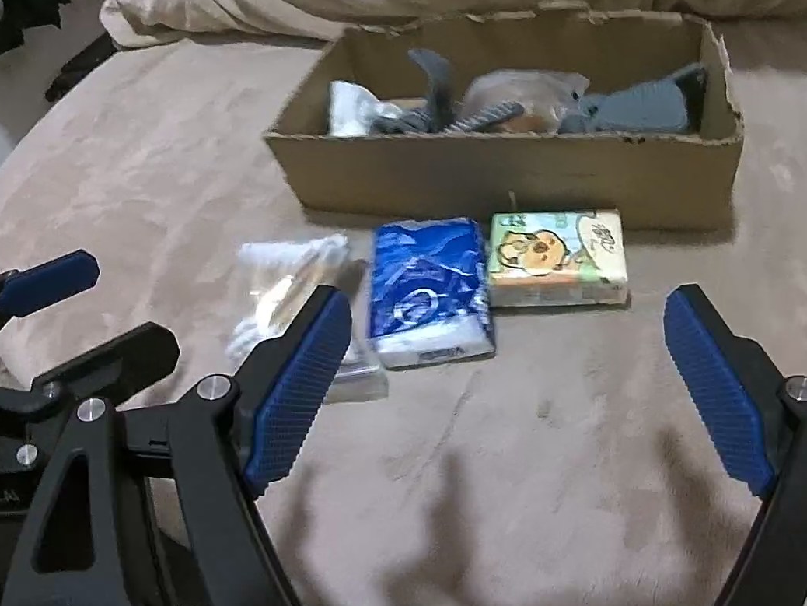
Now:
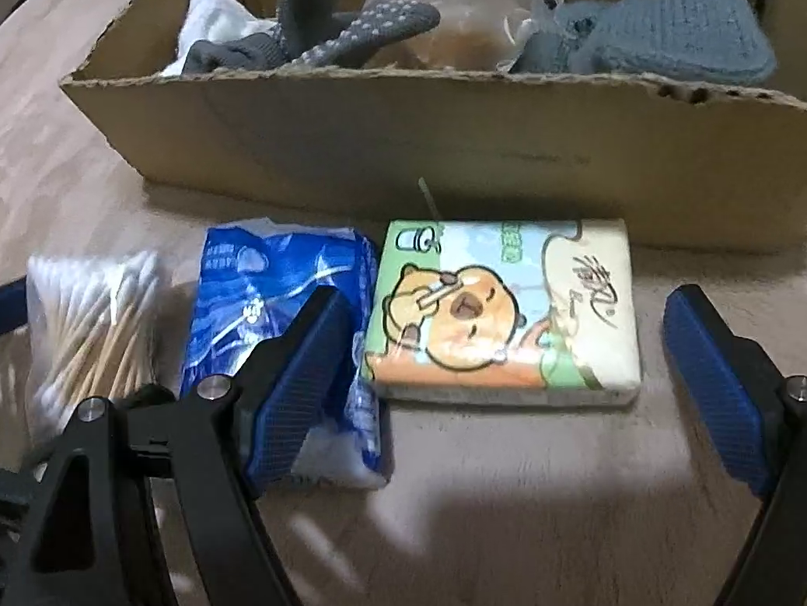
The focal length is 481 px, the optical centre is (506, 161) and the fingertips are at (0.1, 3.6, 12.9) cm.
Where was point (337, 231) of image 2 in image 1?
[457, 220]
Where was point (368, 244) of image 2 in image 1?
[477, 225]
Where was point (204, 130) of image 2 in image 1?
[382, 167]
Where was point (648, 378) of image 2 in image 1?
[636, 292]
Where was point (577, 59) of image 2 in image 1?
[589, 127]
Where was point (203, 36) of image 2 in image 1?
[356, 112]
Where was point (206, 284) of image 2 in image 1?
[379, 255]
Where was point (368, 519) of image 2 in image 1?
[484, 369]
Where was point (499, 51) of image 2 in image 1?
[550, 125]
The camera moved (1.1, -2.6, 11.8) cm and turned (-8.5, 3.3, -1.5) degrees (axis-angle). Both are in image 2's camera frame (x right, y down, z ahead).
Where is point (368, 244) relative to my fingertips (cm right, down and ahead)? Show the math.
Same point in image 1: (477, 225)
Lens distortion: small
With the camera's turn undone = (477, 225) rotated by (8.5, -3.3, 1.5) degrees = (449, 152)
Shift in y = 152 - 244 = -92 px
Pixels from centre = 152 - 161 = -9 px
Depth = (focal length × move down - pixels from centre × move ahead) / shift = (481 × (-2.6) - (-9) × 11.8) / (-92) = (-1250.6 - (-106.2)) / (-92) = -1144.4 / (-92) = 12.4 cm
Right of the camera ≈ -3.7 cm
Down from the camera ≈ 2.2 cm
Offset = (right, down, depth) - fingertips = (-3.7, 2.2, 12.4) - (0.1, 3.6, 12.9) = (-3.8, -1.4, -0.5) cm
Between the fingers? maybe
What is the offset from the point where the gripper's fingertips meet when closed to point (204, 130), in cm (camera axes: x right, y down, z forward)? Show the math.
Same point in image 1: (382, 167)
Lens distortion: too large to triangulate
Estimated depth ≈ 12.2 cm
Right of the camera ≈ -9.0 cm
Down from the camera ≈ -0.9 cm
Offset = (right, down, depth) - fingertips = (-9.0, -0.9, 12.2) - (0.1, 3.6, 12.9) = (-9.1, -4.5, -0.7) cm
Between the fingers? no
